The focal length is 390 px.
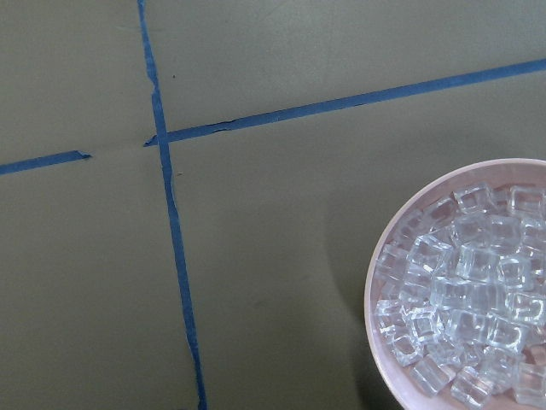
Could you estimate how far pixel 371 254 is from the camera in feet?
1.193

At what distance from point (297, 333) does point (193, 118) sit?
0.227 metres

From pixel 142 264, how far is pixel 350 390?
22.7 centimetres

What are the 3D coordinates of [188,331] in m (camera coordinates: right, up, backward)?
(-0.082, -0.121, -0.374)

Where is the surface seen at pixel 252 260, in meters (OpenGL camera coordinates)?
(-0.021, -0.053, -0.372)

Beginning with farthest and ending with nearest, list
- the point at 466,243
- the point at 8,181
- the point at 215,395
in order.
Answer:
the point at 8,181, the point at 215,395, the point at 466,243

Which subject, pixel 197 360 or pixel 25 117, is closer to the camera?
pixel 197 360

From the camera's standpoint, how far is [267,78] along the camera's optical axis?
37.9cm

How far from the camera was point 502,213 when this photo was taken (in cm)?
30.7

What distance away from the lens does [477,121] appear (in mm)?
362

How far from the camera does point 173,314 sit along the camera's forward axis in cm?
37.6

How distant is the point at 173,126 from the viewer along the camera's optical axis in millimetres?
384

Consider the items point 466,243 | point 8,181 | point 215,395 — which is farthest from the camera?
point 8,181

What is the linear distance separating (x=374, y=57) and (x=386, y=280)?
8.16 inches

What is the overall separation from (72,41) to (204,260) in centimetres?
25.8

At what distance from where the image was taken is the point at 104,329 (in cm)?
38.1

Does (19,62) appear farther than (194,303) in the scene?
Yes

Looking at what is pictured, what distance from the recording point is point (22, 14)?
0.402 metres

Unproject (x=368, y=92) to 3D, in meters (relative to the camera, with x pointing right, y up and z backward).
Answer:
(0.088, 0.104, -0.371)

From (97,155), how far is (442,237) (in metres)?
0.324

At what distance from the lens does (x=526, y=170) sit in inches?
10.83

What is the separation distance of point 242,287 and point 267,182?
102 millimetres
